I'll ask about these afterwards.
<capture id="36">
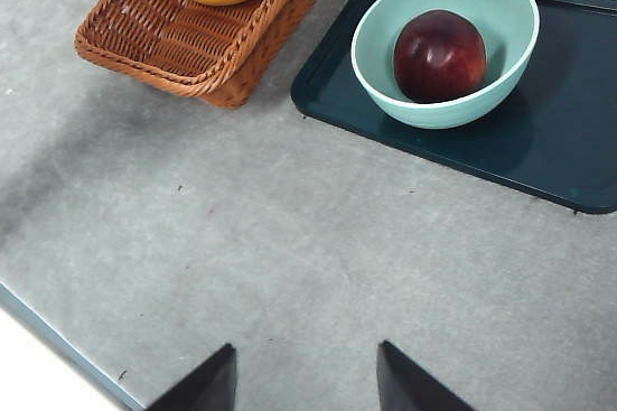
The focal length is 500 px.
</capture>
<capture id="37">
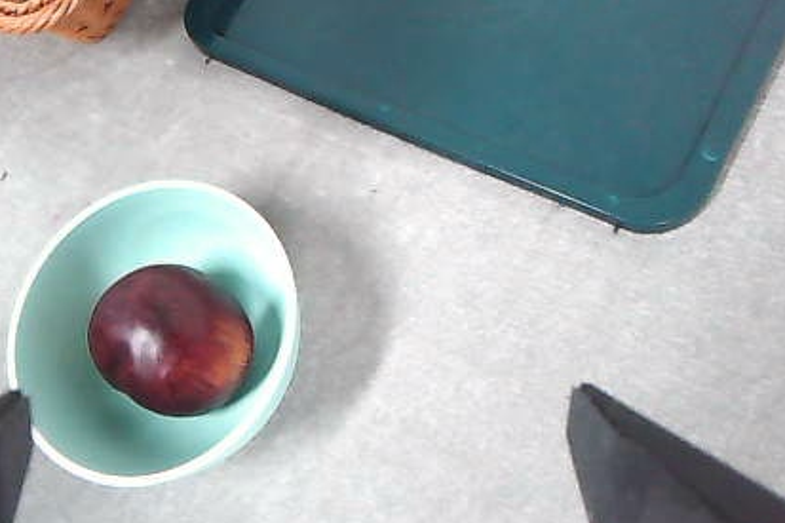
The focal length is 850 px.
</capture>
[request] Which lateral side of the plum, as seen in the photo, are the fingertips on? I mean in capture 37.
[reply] right
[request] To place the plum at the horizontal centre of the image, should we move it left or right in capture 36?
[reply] left
